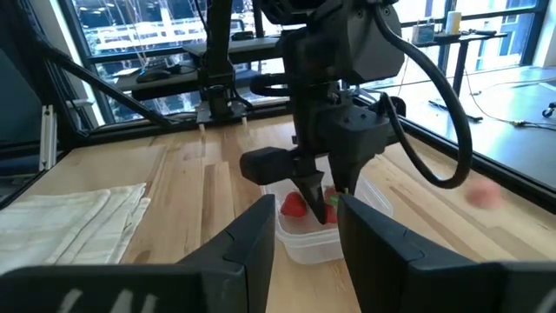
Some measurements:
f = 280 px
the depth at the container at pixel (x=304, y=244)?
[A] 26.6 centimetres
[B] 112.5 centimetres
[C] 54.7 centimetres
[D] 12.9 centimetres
A
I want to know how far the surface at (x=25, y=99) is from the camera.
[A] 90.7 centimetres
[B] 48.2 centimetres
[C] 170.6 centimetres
C
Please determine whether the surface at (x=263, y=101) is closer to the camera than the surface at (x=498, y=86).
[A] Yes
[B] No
A
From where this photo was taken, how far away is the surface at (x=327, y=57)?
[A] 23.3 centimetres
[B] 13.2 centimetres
A
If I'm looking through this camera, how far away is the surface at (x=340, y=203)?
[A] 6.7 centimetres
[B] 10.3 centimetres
B
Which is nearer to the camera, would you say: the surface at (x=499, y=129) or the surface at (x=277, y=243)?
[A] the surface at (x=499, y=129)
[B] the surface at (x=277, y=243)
B
